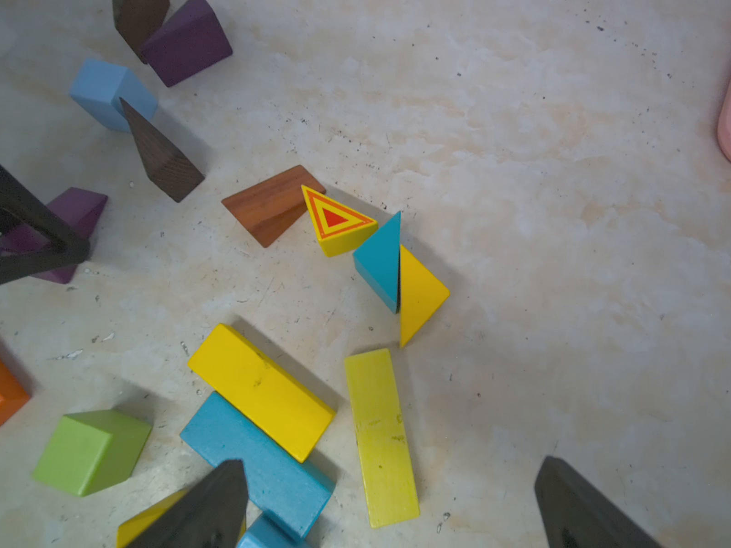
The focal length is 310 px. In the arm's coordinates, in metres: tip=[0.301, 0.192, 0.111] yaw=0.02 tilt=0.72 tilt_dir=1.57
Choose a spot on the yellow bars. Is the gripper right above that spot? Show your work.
Yellow bars: pixel (260, 392)
Where the gripper would land: (393, 425)
Error right in the picture ~ -0.078 m
Error up in the picture ~ 0.017 m
Picture right, in the arm's axes = (cos(yaw), sin(yaw)) = (cos(0.02), sin(0.02)) = (1.000, 0.020)
Picture up, in the arm's axes = (-sin(yaw), cos(yaw)) = (-0.020, 1.000)
Move = error right * picture right + error up * picture up = -0.078 * (1.000, 0.020) + 0.017 * (-0.020, 1.000) = (-0.078, 0.015) m
New position = tip + move = (0.301, 0.192) + (-0.078, 0.015) = (0.223, 0.207) m
Length of the move = sqrt((-0.078)**2 + 0.015**2) = 0.079 m
Lined up (within 0.02 m)? 0.079 >= 0.02, so no
